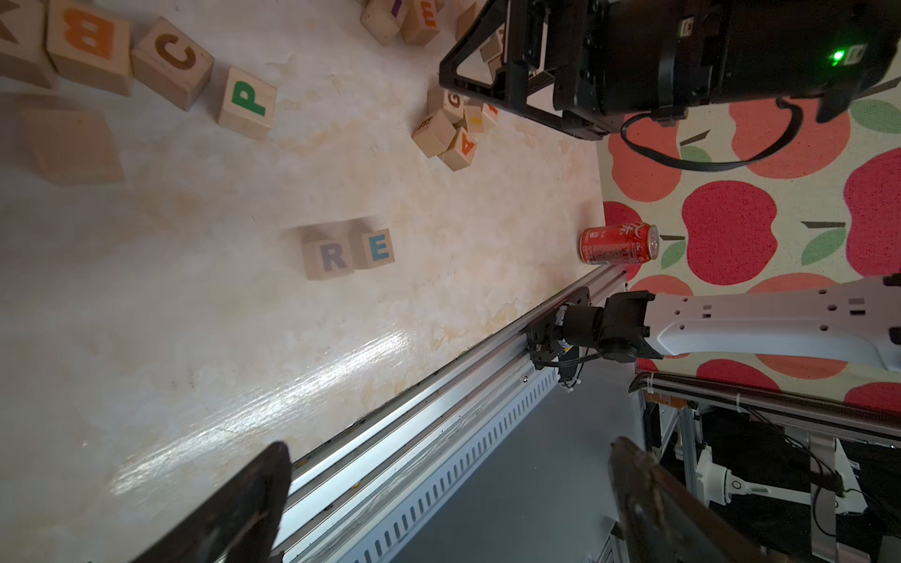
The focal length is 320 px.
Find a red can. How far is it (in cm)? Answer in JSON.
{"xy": [617, 243], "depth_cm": 52.7}
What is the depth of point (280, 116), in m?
0.255
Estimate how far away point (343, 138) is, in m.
0.290
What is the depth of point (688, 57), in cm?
14.4
